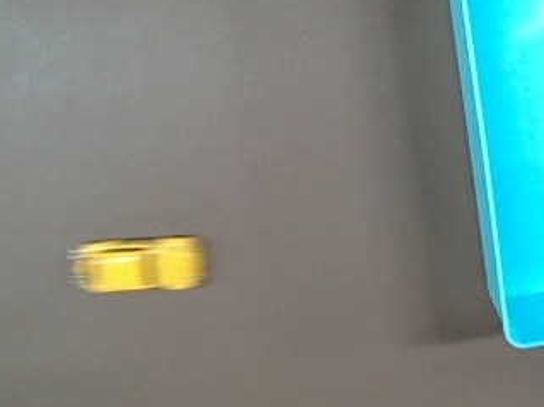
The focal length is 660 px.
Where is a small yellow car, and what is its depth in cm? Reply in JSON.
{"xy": [118, 264], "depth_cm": 59.3}
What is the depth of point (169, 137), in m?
0.591
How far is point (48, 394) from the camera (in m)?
0.628
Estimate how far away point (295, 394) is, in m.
0.628
